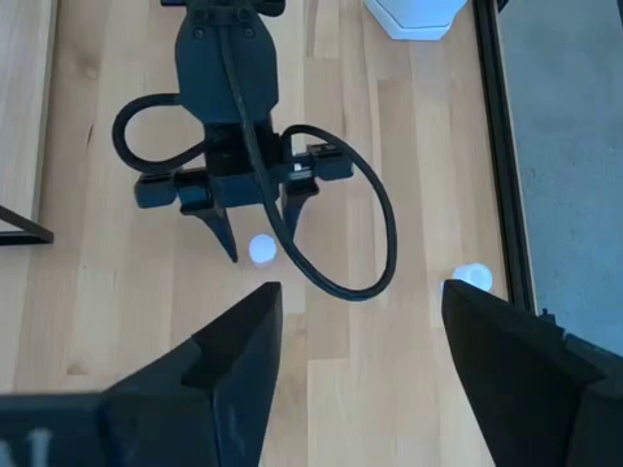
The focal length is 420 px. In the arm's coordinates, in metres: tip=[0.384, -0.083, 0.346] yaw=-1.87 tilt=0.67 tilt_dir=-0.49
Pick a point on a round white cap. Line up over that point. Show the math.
Round white cap: pixel (264, 247)
Spot straight below the gripper: (284, 343)
Gap right in the picture ≈ -0.027 m
Gap up in the picture ≈ 0.088 m
Picture right, in the arm's axes = (cos(yaw), sin(yaw)) = (cos(-1.87), sin(-1.87)) = (-0.295, -0.956)
Picture up, in the arm's axes = (-sin(yaw), cos(yaw)) = (0.956, -0.295)
Move = gap right * picture right + gap up * picture up = -0.027 * (-0.295, -0.956) + 0.088 * (0.956, -0.295) = (0.092, 0.000) m
Goal = tip + move = (0.384, -0.083) + (0.092, 0.000) = (0.476, -0.083) m
Distance to move = sqrt(0.092^2 + 0.000^2) = 0.092 m
Already lined up (within 0.02 m)? 0.092 >= 0.02, so no
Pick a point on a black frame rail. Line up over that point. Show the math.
Black frame rail: pixel (33, 234)
Spot straight below the gripper: (284, 343)
Gap right in the picture ≈ -0.246 m
Gap up in the picture ≈ 0.095 m
Picture right, in the arm's axes = (cos(yaw), sin(yaw)) = (cos(-1.87), sin(-1.87)) = (-0.295, -0.956)
Picture up, in the arm's axes = (-sin(yaw), cos(yaw)) = (0.956, -0.295)
Move = gap right * picture right + gap up * picture up = -0.246 * (-0.295, -0.956) + 0.095 * (0.956, -0.295) = (0.163, 0.207) m
Goal = tip + move = (0.384, -0.083) + (0.163, 0.207) = (0.547, 0.124) m
Distance to move = sqrt(0.163^2 + 0.207^2) = 0.263 m
Already lined up (within 0.02 m)? 0.263 >= 0.02, so no
